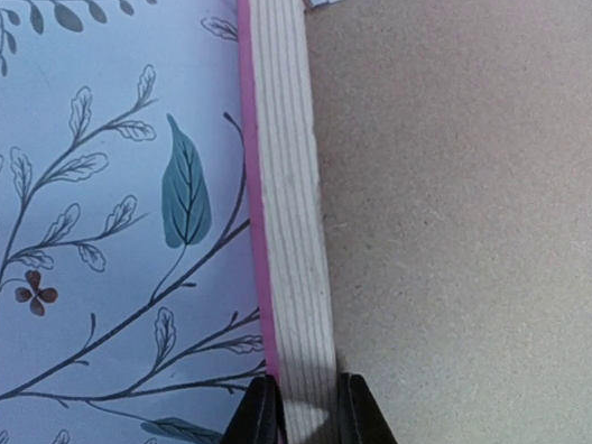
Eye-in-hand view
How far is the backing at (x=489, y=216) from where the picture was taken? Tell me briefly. The range from the camera to the backing at (x=489, y=216) is 109 mm.
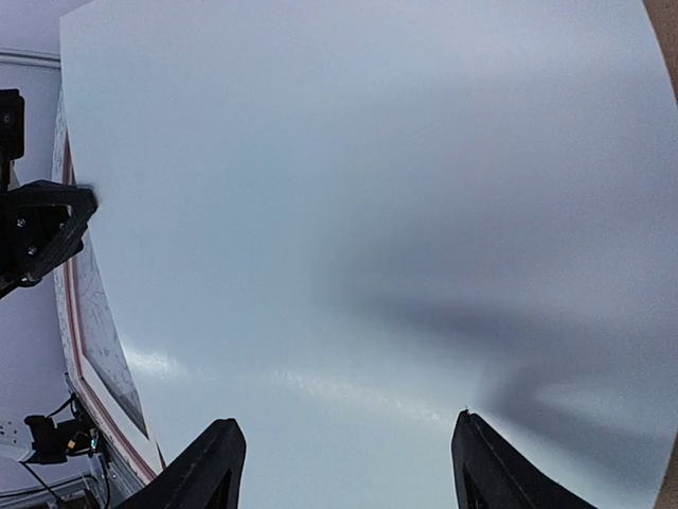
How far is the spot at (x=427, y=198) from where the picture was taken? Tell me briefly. The range from the camera to the spot at (x=427, y=198) is 109 mm.
